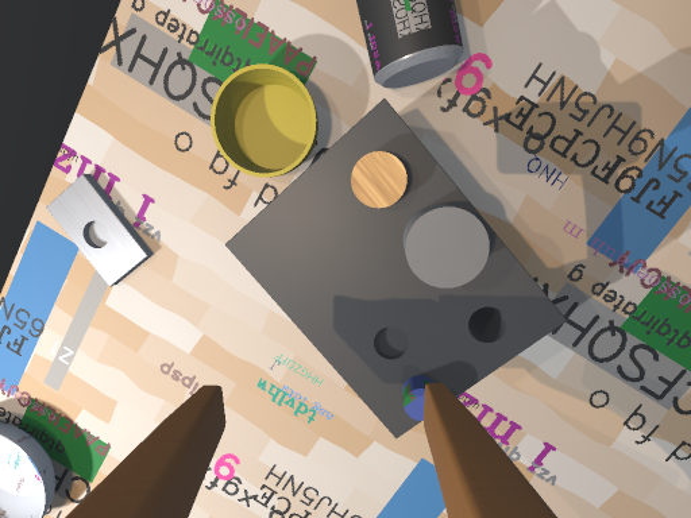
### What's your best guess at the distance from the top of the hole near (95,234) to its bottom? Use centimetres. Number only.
0.6

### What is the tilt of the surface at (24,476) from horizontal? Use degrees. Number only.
0

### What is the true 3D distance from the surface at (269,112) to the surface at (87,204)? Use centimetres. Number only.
15.2

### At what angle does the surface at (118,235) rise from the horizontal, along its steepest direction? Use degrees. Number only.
0

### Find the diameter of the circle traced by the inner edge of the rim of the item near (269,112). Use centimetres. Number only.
6.3

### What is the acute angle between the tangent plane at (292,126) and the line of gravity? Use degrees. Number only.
90

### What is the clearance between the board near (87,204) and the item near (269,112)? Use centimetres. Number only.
9.9

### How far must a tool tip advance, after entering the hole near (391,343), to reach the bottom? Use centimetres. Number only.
0.5

